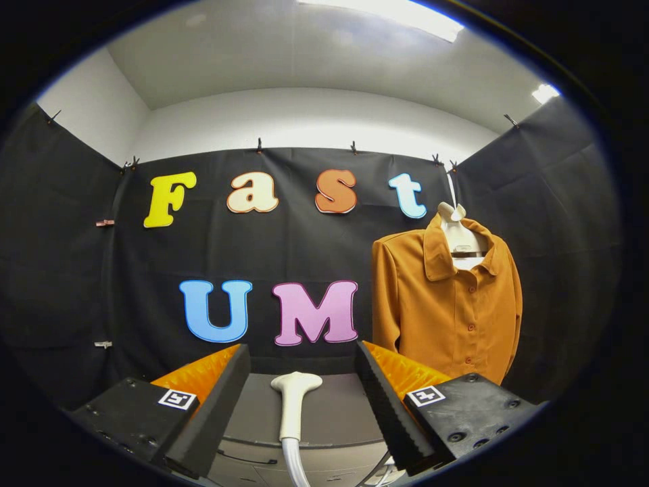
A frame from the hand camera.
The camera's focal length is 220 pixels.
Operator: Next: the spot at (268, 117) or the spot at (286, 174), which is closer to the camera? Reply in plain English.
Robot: Out of the spot at (268, 117) and the spot at (286, 174), closest to the camera is the spot at (286, 174).
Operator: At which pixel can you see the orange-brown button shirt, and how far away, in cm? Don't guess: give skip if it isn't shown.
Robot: (446, 304), 40.1 cm
